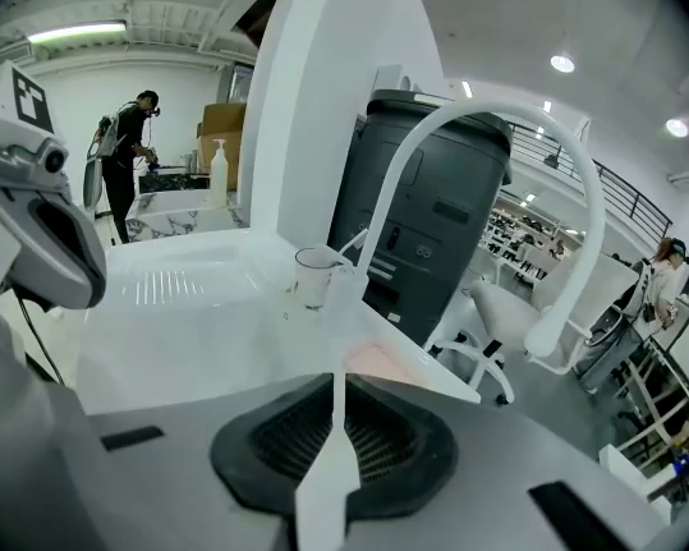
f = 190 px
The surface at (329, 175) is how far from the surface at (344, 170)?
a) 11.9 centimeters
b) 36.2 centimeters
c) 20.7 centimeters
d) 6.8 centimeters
a)
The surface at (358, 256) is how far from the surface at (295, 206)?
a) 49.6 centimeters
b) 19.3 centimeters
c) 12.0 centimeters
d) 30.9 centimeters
d)
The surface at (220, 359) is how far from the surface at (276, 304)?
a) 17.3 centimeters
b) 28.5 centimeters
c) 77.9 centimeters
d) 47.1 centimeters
a)
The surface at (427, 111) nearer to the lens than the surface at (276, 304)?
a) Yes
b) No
b)
